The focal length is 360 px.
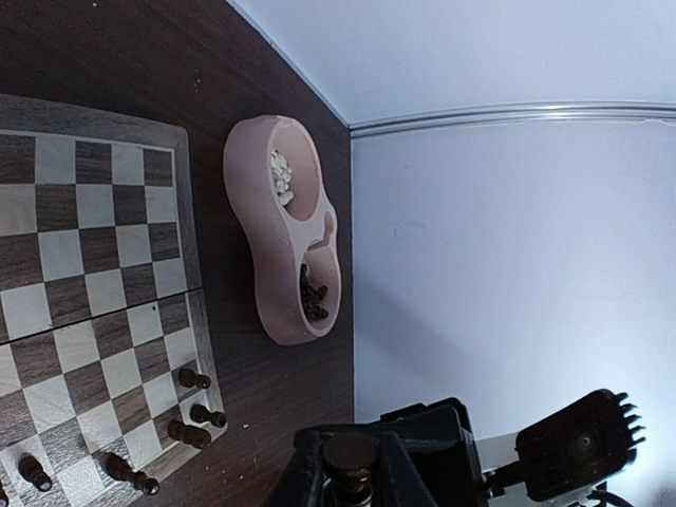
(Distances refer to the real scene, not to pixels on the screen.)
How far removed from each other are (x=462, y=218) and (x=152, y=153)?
0.631m

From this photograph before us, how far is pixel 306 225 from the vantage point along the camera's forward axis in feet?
1.442

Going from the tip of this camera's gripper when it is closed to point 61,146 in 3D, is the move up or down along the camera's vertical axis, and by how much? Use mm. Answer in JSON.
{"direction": "up", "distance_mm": 129}

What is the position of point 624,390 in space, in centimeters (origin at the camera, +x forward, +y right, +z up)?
(56.9, 59.1, -26.9)

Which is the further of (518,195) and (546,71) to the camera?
(518,195)

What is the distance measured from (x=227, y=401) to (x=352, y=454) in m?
0.313

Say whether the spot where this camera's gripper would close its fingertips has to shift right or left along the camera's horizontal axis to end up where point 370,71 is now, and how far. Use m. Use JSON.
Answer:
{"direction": "right", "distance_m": 0.039}

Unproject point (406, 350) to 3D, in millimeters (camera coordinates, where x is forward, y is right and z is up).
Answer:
(747, 125, -186)

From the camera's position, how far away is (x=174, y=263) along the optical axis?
26.7cm

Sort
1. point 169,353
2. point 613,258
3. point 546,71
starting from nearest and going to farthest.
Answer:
point 169,353 < point 546,71 < point 613,258

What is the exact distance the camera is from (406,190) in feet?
2.560

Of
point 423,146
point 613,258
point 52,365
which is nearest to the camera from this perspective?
point 52,365

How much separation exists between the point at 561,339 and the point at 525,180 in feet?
1.138

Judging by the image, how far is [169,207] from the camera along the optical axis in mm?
263

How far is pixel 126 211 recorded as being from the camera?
22.2cm

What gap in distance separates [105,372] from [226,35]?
39.1 centimetres

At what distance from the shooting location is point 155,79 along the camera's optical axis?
0.266 meters

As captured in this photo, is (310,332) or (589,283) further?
(589,283)

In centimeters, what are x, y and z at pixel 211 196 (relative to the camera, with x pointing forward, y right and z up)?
(34.9, -14.2, 7.0)

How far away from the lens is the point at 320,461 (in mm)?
81

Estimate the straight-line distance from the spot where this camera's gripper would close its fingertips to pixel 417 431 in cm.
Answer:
5.3

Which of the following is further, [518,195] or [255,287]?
[518,195]

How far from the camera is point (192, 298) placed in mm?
285

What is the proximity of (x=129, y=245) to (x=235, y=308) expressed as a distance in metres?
0.169

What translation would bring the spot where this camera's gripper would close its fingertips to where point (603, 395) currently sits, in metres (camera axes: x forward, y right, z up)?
(0.017, 0.101, 0.001)

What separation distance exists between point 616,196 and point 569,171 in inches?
4.79

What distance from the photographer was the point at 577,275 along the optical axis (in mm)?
637
